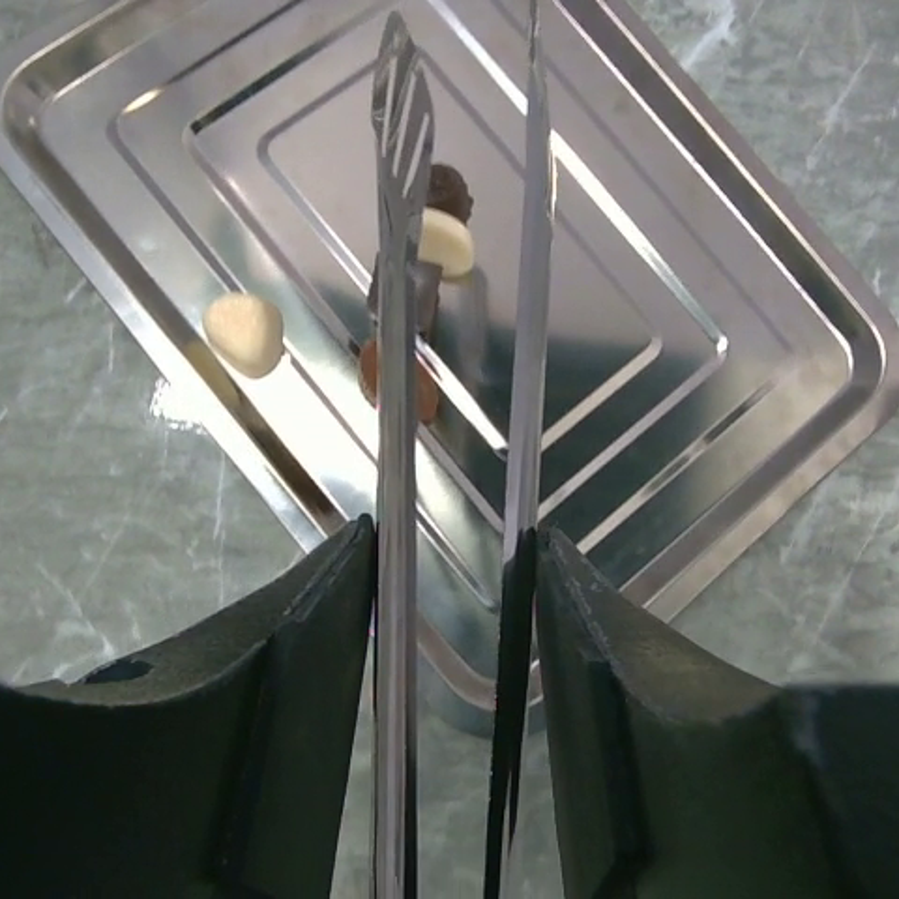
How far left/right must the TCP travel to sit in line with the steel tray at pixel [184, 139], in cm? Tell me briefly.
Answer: About 12.4 centimeters left, I think.
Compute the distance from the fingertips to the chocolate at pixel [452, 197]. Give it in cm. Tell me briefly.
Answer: 19.3 centimeters.
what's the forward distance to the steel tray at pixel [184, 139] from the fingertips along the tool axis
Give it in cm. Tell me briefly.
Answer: That'd be 21.5 centimeters.
